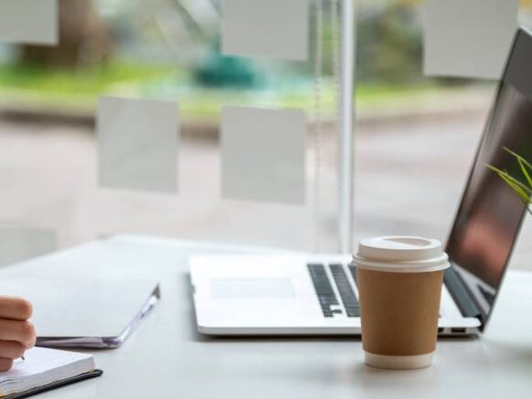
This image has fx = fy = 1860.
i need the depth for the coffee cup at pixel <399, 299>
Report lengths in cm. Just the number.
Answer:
145.6
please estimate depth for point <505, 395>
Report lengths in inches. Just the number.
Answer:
55.1
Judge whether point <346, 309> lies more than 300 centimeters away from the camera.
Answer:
no
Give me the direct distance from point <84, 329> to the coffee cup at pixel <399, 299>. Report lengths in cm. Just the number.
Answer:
27.5
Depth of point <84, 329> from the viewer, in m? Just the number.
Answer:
1.574
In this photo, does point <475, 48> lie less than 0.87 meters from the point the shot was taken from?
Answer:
no
